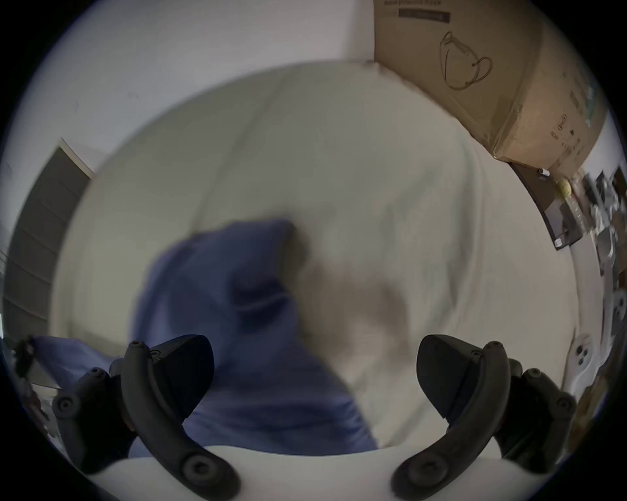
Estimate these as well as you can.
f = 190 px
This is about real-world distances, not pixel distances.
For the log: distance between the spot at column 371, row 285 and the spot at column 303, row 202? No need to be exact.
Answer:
Approximately 8 centimeters.
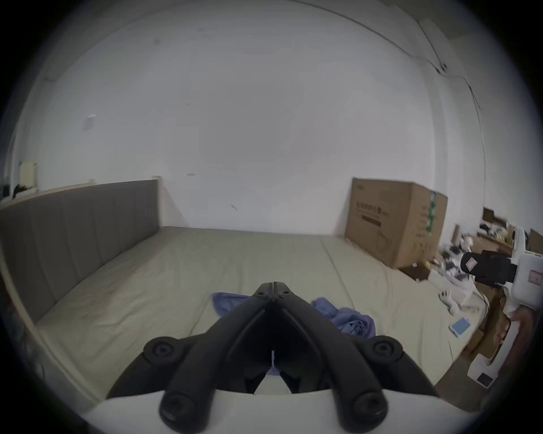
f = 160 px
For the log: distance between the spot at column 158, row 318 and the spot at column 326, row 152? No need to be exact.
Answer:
Approximately 135 centimeters.
